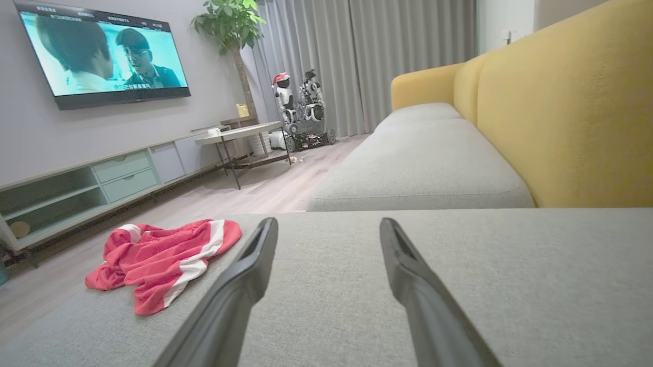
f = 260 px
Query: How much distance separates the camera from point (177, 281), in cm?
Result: about 33.6 cm
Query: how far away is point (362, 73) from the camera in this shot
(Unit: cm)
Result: about 361.6 cm
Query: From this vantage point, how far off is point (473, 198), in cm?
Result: about 58.2 cm
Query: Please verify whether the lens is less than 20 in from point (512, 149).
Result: no
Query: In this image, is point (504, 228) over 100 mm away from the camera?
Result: yes
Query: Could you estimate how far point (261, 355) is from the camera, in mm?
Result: about 227 mm
